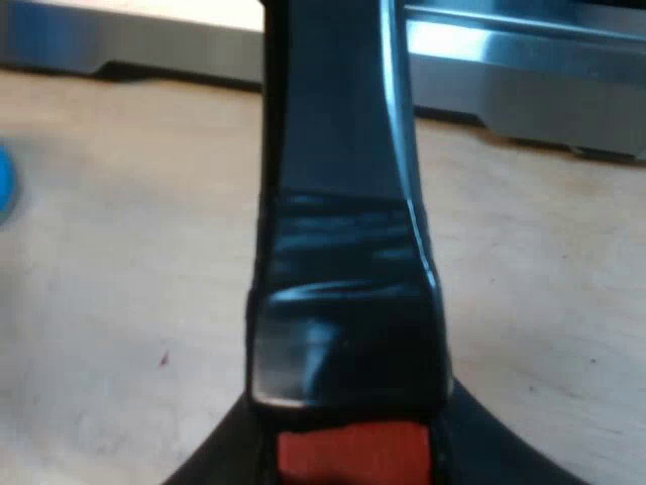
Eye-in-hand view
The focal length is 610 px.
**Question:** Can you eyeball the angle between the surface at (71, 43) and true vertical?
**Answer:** 11°

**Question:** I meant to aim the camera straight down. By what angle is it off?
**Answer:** 17°

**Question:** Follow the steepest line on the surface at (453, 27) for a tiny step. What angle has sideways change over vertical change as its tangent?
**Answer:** 81°

